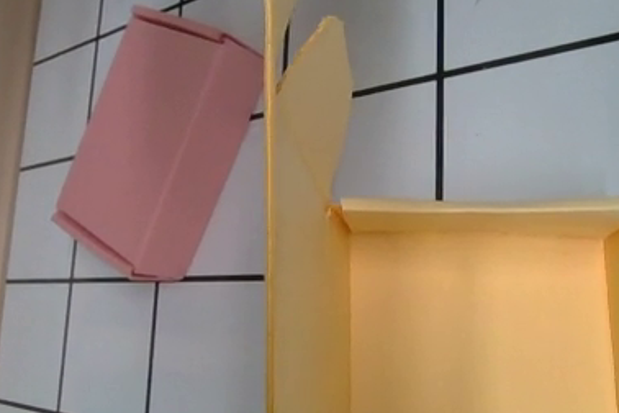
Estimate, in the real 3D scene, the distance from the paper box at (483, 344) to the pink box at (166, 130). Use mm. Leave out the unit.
226
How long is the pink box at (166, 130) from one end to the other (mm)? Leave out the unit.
155
